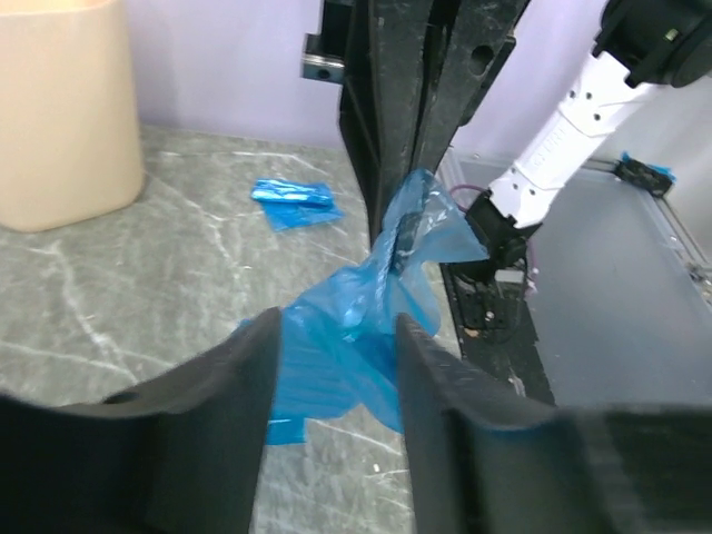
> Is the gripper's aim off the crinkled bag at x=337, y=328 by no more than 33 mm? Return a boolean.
true
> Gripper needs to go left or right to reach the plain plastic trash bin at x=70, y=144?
Pretty sure it's left.
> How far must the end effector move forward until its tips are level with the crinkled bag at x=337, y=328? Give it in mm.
Around 6 mm to go.
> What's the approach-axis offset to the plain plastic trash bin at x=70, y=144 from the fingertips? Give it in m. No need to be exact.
Estimated 0.31 m.
